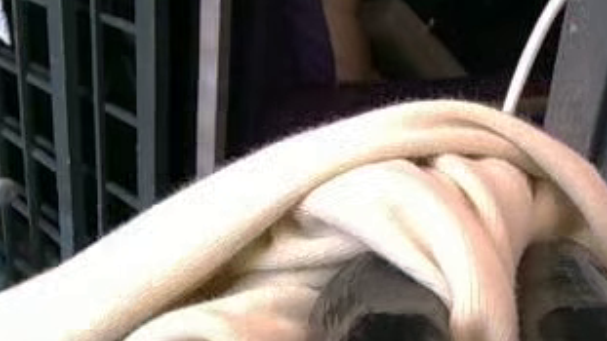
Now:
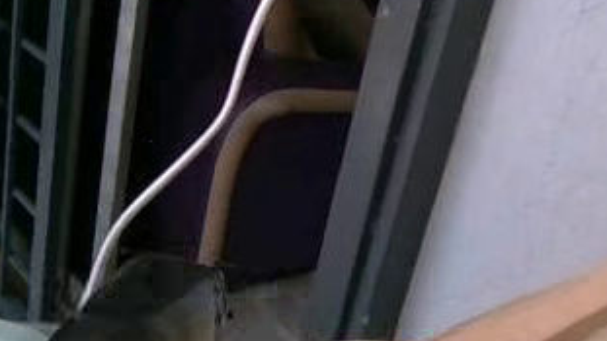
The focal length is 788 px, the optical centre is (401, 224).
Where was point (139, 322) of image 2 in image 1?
on the gripper
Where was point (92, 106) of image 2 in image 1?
[182, 160]
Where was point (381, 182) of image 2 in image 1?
hidden
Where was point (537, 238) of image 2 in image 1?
out of view
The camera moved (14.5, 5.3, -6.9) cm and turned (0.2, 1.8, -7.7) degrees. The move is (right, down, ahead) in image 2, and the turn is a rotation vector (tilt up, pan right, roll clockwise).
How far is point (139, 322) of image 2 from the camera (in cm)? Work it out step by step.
Same point in image 1: it moves with the camera, so can't triangulate
Estimated depth ~ 7.5 cm
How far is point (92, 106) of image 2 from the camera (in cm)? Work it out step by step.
Same point in image 1: (182, 160)
Lens distortion: small
With the camera's turn undone = (182, 160) rotated by (-0.2, -1.8, 7.7) degrees = (166, 132)
Parallax in x = 166 - 92 = 74 px
Pixels from centre = 166 - 401 = -235 px
Depth = (focal length * move right - pixels from centre * move ahead) / parallax = (788 * 14.5 - (-235) * (-6.9)) / 74 = (11426 - 1621.5) / 74 = 9804.5 / 74 = 132.5 cm
